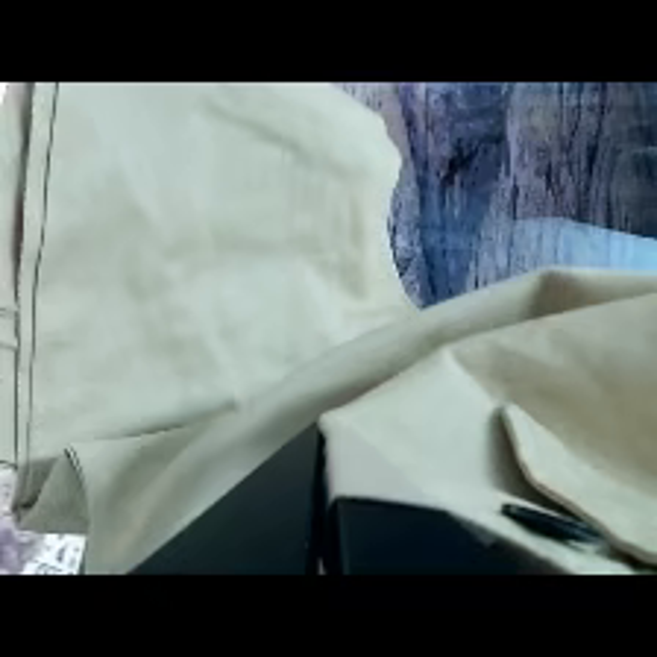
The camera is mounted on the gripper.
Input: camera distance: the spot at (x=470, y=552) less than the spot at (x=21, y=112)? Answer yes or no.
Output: Yes
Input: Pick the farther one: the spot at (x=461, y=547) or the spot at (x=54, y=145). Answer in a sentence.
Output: Between the spot at (x=461, y=547) and the spot at (x=54, y=145), the more distant from the lens is the spot at (x=54, y=145).
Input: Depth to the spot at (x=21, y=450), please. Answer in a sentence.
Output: From the viewpoint of this photo, the spot at (x=21, y=450) is 9.0 in away.
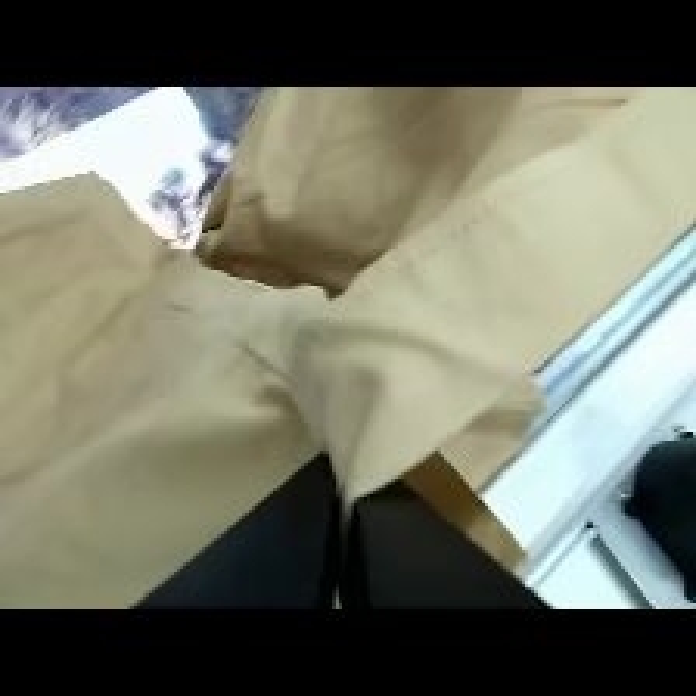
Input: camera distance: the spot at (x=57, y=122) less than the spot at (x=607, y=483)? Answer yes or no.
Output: Yes
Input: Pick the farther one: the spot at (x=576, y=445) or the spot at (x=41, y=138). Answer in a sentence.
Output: Between the spot at (x=576, y=445) and the spot at (x=41, y=138), the more distant from the lens is the spot at (x=576, y=445).
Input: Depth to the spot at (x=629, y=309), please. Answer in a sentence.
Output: From the viewpoint of this photo, the spot at (x=629, y=309) is 28.9 in away.
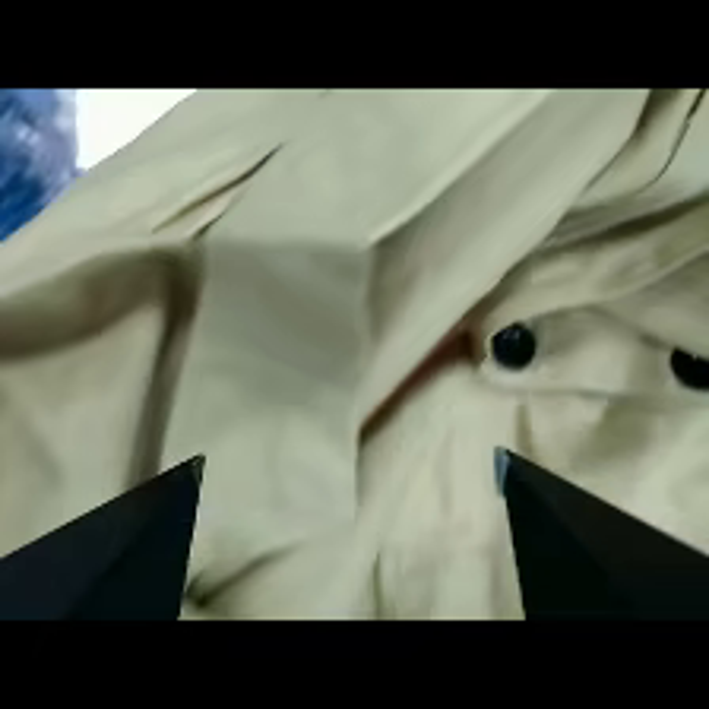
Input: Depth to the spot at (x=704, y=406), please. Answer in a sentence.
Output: From the viewpoint of this photo, the spot at (x=704, y=406) is 11.5 in away.
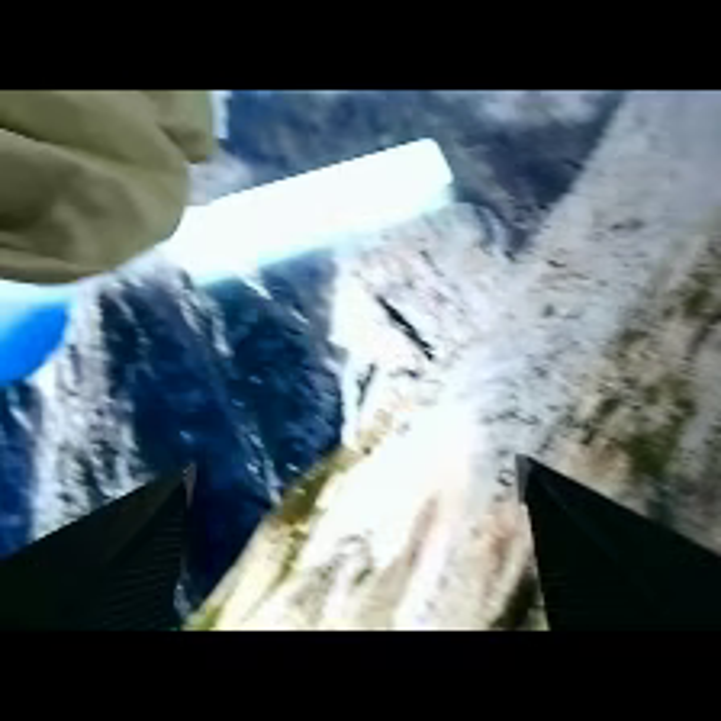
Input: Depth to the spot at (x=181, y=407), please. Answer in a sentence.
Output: From the viewpoint of this photo, the spot at (x=181, y=407) is 14.6 in away.
